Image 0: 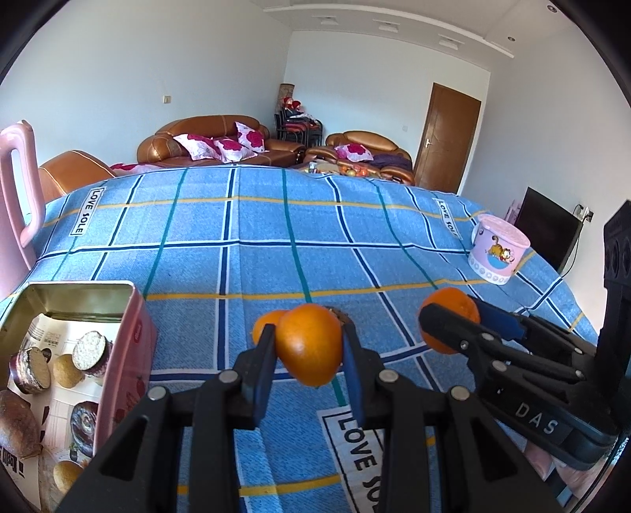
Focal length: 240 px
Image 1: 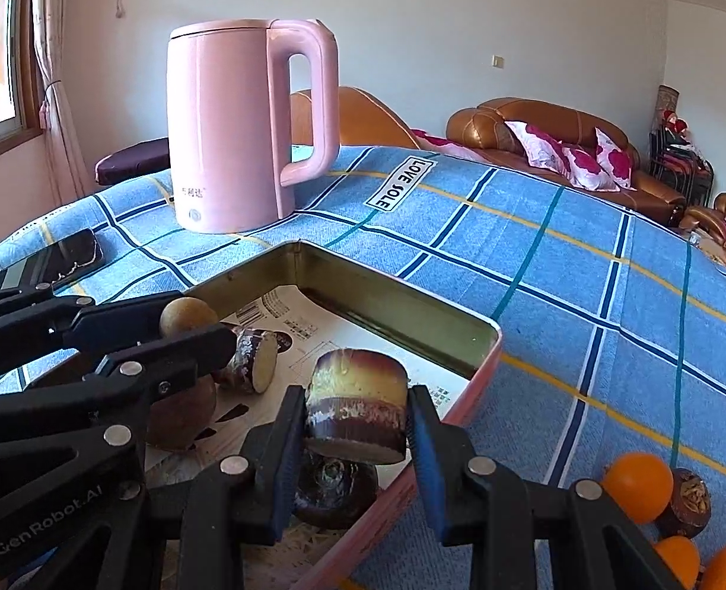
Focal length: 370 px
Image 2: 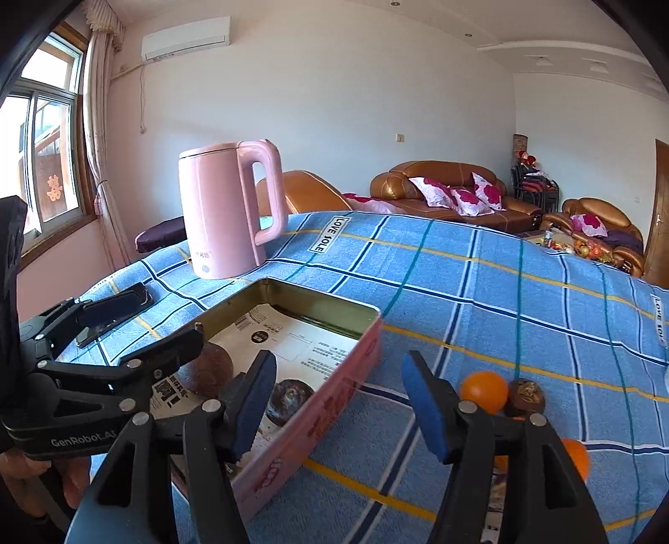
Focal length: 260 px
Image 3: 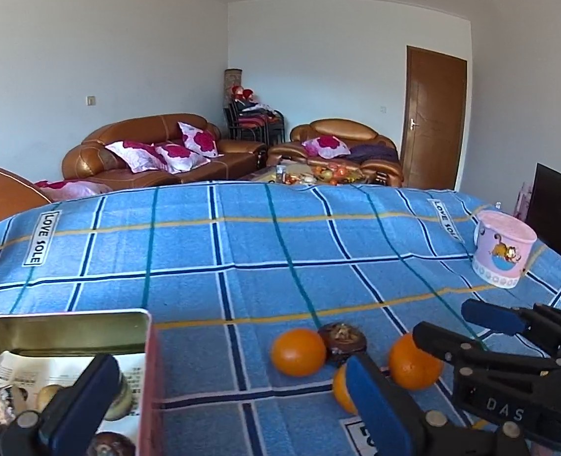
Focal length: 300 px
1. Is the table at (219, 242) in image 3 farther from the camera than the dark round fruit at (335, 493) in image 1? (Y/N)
Y
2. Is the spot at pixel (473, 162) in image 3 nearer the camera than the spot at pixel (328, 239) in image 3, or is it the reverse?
the spot at pixel (328, 239) in image 3
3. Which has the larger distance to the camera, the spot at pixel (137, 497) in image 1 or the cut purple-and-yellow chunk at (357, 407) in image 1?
the cut purple-and-yellow chunk at (357, 407) in image 1
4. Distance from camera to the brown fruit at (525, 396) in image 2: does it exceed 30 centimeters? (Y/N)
N
